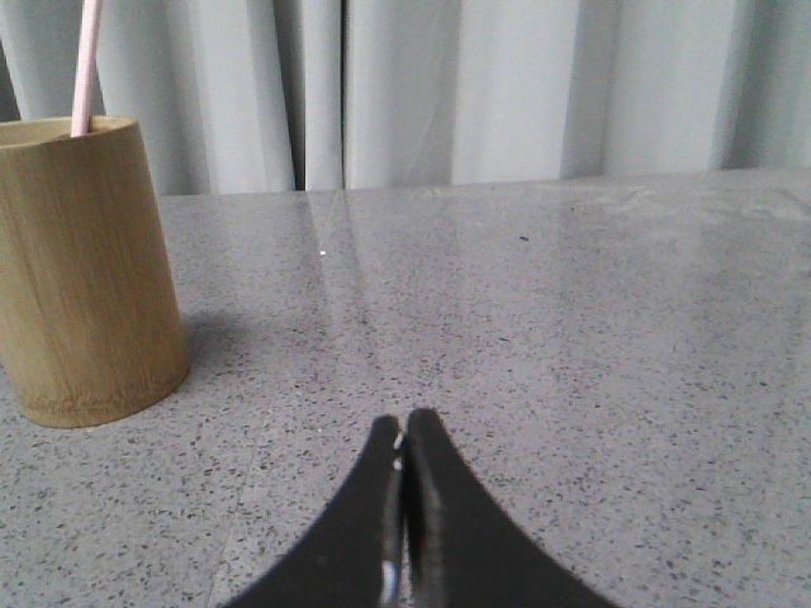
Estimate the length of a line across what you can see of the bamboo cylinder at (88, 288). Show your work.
Actual span ~ 12.6 cm
Edge pixels: (75, 138), (100, 422)
Apparent span = sqrt((100 - 75)**2 + (422 - 138)**2) = 285 px
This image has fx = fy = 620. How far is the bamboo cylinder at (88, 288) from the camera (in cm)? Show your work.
Distance from the camera = focal length * actual span / apparent span = 620 * 12.6 / 285 = 27.4 cm
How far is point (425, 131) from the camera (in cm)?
67.7
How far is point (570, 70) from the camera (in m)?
0.631
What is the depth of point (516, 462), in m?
0.252
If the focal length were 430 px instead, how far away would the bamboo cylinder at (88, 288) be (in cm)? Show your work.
Distance from the camera = focal length * actual span / apparent span = 430 * 12.6 / 285 = 19.0 cm
